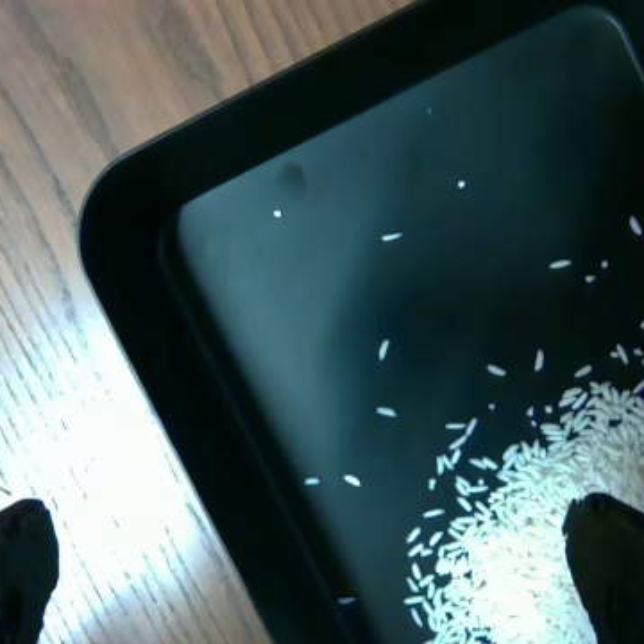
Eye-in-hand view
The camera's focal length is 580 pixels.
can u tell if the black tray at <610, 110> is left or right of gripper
right

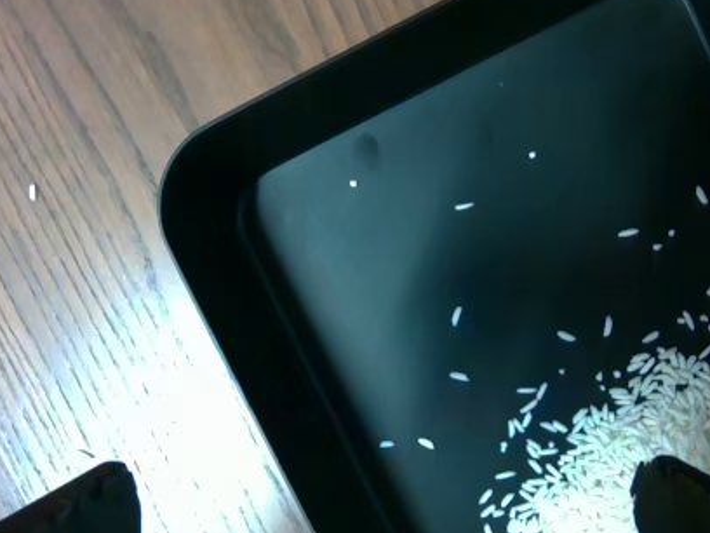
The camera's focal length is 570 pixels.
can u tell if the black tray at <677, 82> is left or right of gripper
right

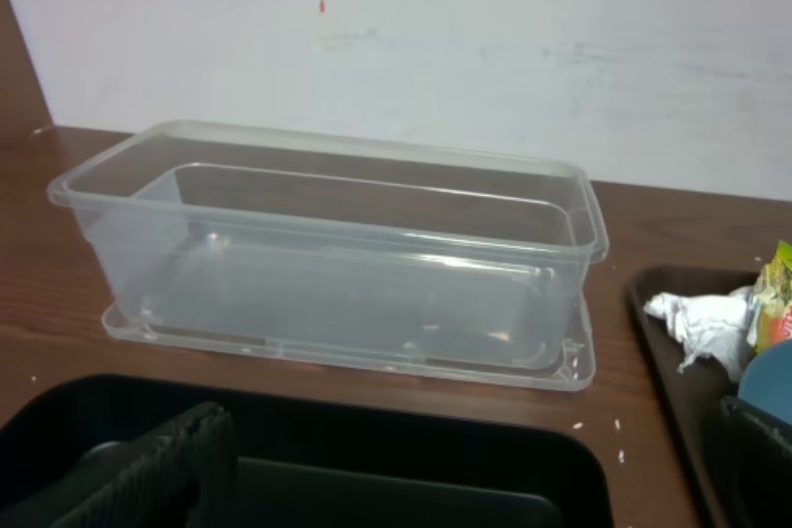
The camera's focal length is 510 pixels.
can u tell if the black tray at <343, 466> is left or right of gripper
left

